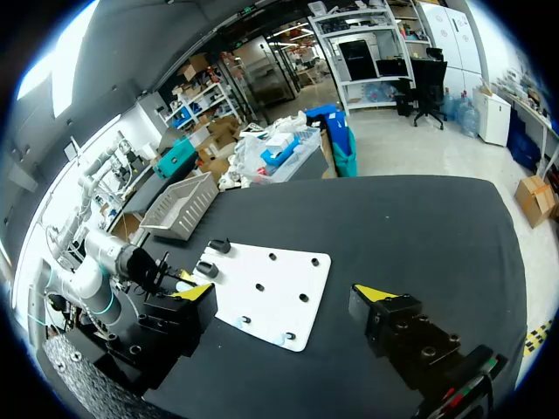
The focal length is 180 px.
**What's the camera's distance to pixel 217,115?**
10.7 feet.

**Camera-wise, pixel 383,104 or pixel 231,78, which is closer?**
Pixel 383,104.

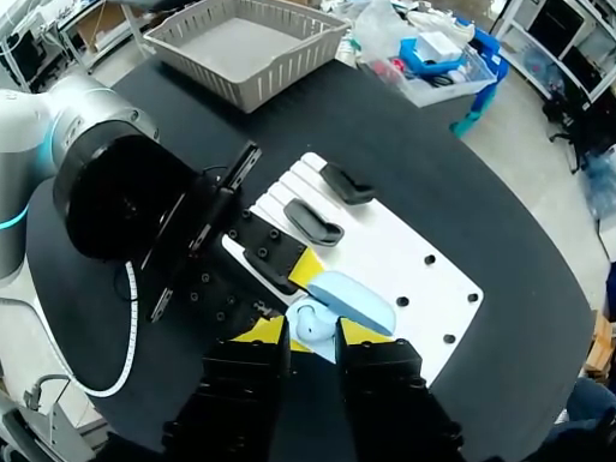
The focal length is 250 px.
**What's the camera's distance to the white board near 404,263?**
0.9 feet.

**Camera-wise, pixel 472,261 or pixel 389,148, which is closer?**
Pixel 472,261.

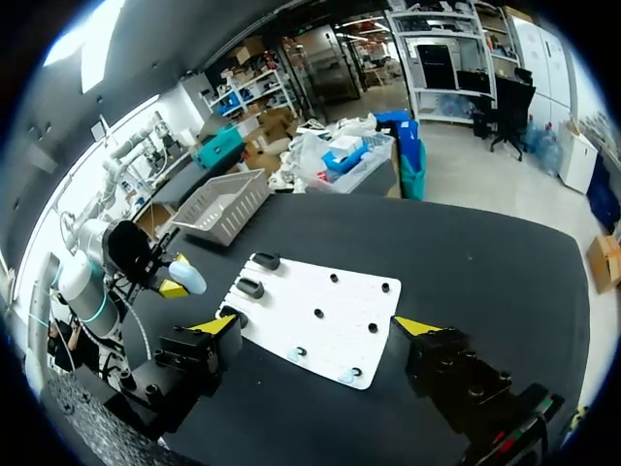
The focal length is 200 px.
**What's the camera's distance to the board near 330,291?**
1.0 feet.

**Camera-wise, the stands near 250,287 or pixel 251,181, which is closer?**
The stands near 250,287.

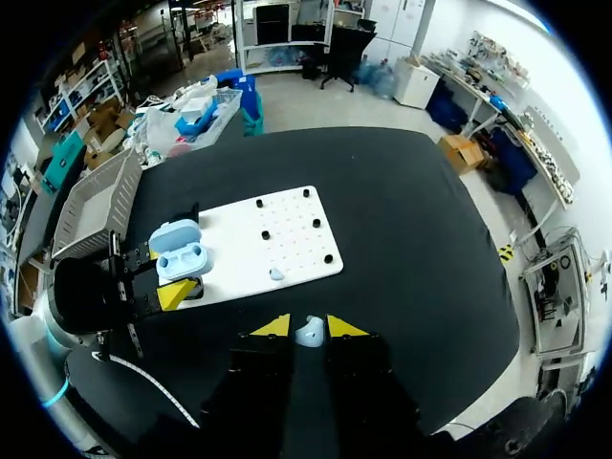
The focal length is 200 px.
**What's the camera's distance to the board near 259,244?**
1.0 feet.

**Camera-wise, the open case near 183,259 or pixel 182,120, which is closer?**
The open case near 183,259.

